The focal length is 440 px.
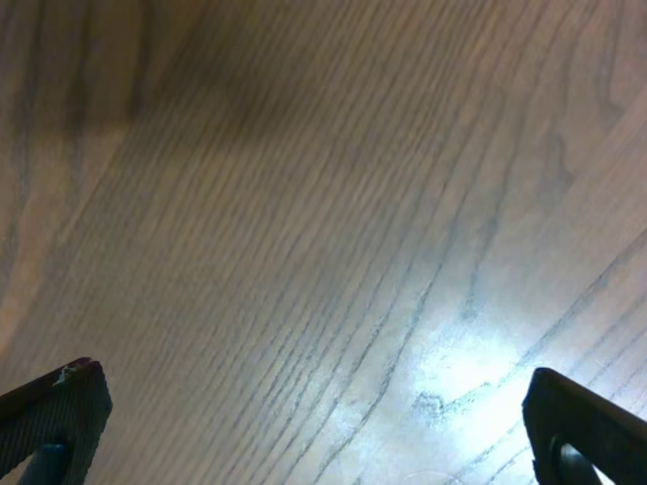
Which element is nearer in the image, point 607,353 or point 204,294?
point 204,294

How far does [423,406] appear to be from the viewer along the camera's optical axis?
0.725 ft

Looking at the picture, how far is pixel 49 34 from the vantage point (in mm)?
176

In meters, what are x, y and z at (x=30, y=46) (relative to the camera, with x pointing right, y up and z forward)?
(-0.122, 0.082, 0.177)

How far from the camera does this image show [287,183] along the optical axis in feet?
0.64

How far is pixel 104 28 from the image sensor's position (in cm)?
17.8

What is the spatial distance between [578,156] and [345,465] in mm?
188

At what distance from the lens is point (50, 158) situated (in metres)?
0.19

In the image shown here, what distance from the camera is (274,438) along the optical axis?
0.22m

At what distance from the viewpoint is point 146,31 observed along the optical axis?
17.9 centimetres

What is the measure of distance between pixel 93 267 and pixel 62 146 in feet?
0.18

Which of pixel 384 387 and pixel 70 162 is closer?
pixel 70 162

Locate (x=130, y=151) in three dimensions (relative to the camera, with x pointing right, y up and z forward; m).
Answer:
(-0.084, 0.040, 0.188)

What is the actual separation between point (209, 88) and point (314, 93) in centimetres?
4.5

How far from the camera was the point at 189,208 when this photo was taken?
19.4 centimetres

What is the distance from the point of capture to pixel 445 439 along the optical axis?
0.23 m

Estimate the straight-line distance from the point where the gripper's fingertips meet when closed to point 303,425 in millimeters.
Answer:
136

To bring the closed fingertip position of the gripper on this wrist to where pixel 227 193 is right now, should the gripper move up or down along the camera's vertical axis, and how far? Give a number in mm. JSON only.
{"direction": "up", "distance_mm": 56}

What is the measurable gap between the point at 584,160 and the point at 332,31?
0.422ft

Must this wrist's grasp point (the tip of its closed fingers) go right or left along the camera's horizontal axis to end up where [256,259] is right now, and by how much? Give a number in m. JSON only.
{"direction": "left", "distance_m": 0.028}

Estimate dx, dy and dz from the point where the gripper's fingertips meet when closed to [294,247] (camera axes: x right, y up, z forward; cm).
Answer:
(-1.0, 3.2, 10.6)

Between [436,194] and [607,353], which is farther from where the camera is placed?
[607,353]

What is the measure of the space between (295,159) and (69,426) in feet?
0.45

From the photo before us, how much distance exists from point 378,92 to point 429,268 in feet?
0.28

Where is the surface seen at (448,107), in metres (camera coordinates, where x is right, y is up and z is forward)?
(0.055, 0.060, 0.194)
